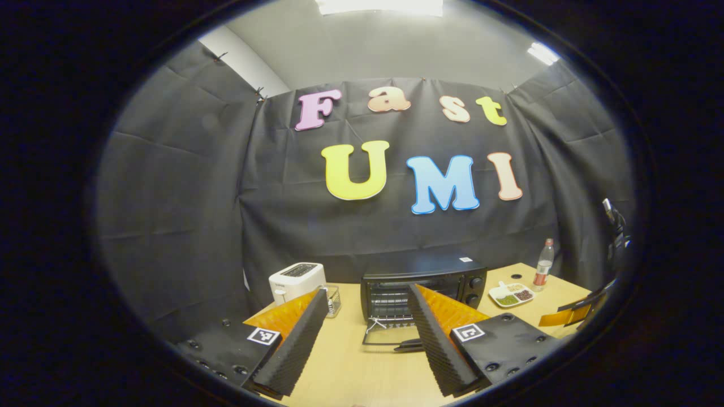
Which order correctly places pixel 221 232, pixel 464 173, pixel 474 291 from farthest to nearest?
pixel 464 173 > pixel 221 232 > pixel 474 291

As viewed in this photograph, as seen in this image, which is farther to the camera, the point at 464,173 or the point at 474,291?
the point at 464,173

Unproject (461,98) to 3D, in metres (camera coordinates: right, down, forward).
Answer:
(0.673, -0.846, 0.878)

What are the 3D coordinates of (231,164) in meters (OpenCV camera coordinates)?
(-0.706, -0.260, 0.760)

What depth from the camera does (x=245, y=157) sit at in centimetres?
88.1

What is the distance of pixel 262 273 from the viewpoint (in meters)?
0.862

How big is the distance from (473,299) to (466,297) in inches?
0.92

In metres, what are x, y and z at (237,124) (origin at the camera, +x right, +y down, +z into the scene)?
(-0.771, -0.583, 0.801)

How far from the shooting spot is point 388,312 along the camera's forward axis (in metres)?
0.478

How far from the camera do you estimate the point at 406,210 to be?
2.787ft

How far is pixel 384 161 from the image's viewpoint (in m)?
0.888

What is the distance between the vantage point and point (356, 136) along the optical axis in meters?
0.933

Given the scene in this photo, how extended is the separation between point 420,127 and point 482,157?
40.5 cm

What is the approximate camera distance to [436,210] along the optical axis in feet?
2.718

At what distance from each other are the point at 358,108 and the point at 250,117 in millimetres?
733

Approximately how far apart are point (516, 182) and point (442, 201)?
0.523 meters

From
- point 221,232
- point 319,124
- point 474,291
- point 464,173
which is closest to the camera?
point 474,291

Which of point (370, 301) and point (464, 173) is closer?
point (370, 301)

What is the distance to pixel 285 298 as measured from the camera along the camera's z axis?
485 mm

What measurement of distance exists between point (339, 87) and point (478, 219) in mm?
1298

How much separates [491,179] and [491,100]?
0.761m

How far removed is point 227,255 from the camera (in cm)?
68.7

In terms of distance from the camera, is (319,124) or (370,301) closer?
(370,301)
